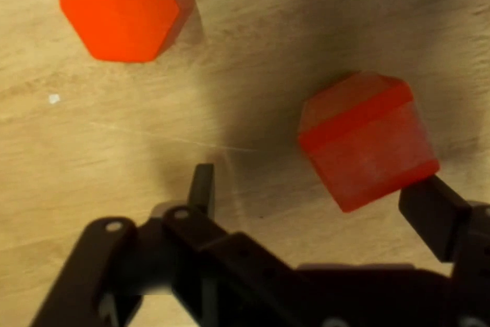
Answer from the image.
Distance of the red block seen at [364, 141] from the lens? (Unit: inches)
5.2 inches

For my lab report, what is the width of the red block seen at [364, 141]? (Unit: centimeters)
3.8 centimeters

